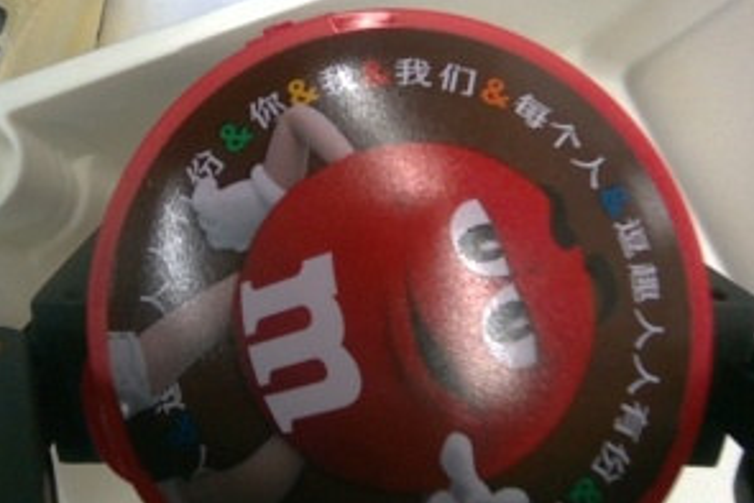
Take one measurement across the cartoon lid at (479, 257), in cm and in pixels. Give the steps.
Real span ~ 5.9 cm
Endpoints: (99, 255), (699, 259)
Apparent span = sqrt((699 - 99)**2 + (259 - 255)**2) = 600 px
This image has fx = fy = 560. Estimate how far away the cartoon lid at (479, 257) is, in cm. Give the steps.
Depth = focal length * real span / apparent span = 560 * 5.9 / 600 = 5.5 cm
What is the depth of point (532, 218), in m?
0.05
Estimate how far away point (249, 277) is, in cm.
5.3
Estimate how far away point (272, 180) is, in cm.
5.4
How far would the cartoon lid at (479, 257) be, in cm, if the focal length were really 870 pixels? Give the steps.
Depth = focal length * real span / apparent span = 870 * 5.9 / 600 = 8.6 cm
